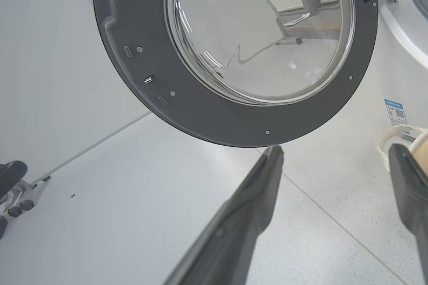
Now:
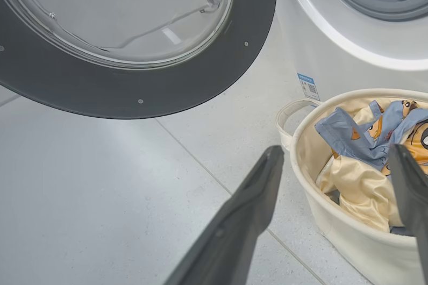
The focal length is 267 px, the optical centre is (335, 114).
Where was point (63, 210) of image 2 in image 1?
[181, 221]
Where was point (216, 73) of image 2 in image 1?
[326, 103]
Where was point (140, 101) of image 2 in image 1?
[266, 132]
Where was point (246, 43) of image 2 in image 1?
[350, 77]
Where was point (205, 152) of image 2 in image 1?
[298, 173]
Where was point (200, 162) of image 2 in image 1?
[295, 182]
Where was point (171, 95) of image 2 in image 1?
[290, 124]
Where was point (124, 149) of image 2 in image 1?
[226, 168]
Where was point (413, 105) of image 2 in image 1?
out of view
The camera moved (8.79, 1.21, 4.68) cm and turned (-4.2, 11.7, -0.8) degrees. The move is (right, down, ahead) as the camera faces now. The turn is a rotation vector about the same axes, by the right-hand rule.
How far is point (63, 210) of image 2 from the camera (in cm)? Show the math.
Match in image 1: (181, 221)
Lens distortion: too large to triangulate
Estimated depth ~ 72.8 cm
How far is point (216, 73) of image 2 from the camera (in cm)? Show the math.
Match in image 1: (326, 103)
Lens distortion: small
Corrected for the turn = (326, 103) rotated by (4.2, -11.7, 0.8) degrees = (270, 82)
Disparity in x = 270 - 216 = 54 px
Pixels from centre = 270 - 335 = -65 px
Depth = (focal length * move right - pixels from centre * move ahead) / disparity = (267 * 8.79 - (-65) * 4.68) / 54 = (2346.93 - (-304.2)) / 54 = 2651.13 / 54 = 49.1 cm
